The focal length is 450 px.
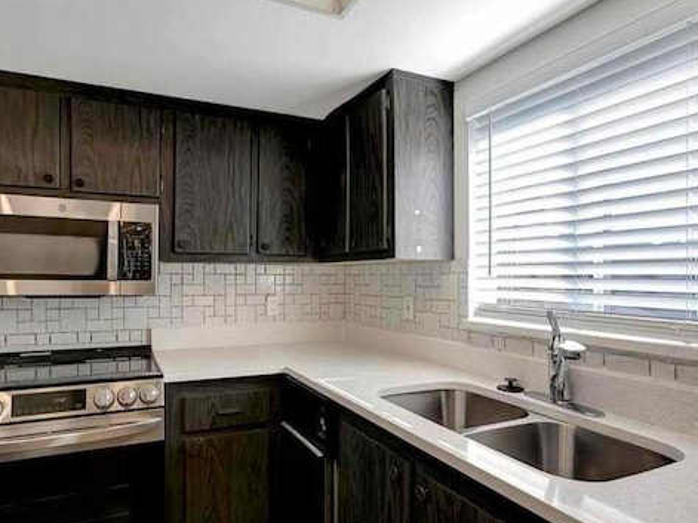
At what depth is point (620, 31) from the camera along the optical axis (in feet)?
4.70

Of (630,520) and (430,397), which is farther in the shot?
(430,397)

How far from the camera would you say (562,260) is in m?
1.65

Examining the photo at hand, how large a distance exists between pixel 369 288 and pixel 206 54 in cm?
156

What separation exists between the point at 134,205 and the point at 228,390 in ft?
3.15

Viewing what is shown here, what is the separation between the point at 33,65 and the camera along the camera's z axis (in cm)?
175

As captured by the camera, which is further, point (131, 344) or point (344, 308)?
point (344, 308)

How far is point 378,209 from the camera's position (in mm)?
2030

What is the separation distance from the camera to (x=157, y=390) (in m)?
1.78

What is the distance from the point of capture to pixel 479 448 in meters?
1.15

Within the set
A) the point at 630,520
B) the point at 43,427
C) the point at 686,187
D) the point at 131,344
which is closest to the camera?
the point at 630,520

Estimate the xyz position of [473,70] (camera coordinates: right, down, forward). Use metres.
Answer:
(0.51, -0.80, 1.95)

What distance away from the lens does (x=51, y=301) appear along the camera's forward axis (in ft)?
6.99

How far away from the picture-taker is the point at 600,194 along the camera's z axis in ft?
5.00

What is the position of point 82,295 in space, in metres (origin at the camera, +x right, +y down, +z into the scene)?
(-1.19, 0.15, 1.89)

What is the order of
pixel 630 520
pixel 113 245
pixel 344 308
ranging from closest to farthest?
pixel 630 520 → pixel 113 245 → pixel 344 308

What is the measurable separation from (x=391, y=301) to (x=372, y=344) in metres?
0.31

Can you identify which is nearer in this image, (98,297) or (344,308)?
(98,297)

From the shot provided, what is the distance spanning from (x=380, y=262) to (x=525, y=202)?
803mm

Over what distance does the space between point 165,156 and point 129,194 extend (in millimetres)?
264

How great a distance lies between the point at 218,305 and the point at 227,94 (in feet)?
3.83

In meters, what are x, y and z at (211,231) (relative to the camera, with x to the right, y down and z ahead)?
(-0.72, -0.15, 2.28)

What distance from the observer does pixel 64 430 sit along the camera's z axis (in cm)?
160
